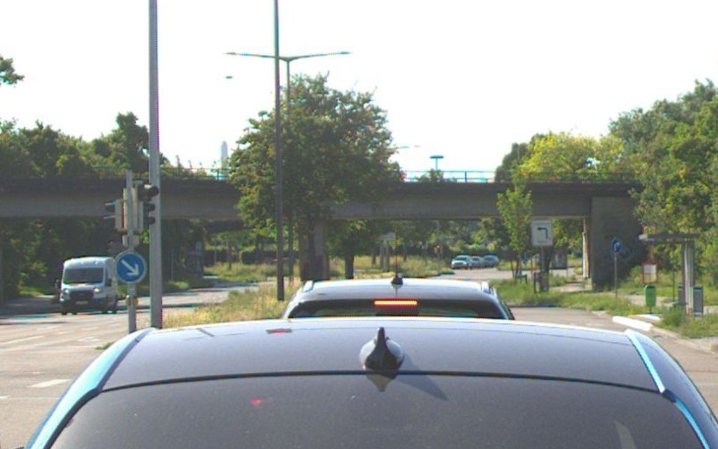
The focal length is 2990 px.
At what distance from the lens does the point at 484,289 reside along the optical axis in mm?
15937

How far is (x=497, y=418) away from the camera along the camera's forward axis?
5.03 meters

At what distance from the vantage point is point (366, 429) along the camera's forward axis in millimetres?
4770

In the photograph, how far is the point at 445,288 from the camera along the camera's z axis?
15.9 m

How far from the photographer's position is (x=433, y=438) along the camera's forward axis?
4986 mm

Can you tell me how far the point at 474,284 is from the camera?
53.6 ft

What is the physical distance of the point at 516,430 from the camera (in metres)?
5.20

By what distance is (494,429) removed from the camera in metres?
5.18
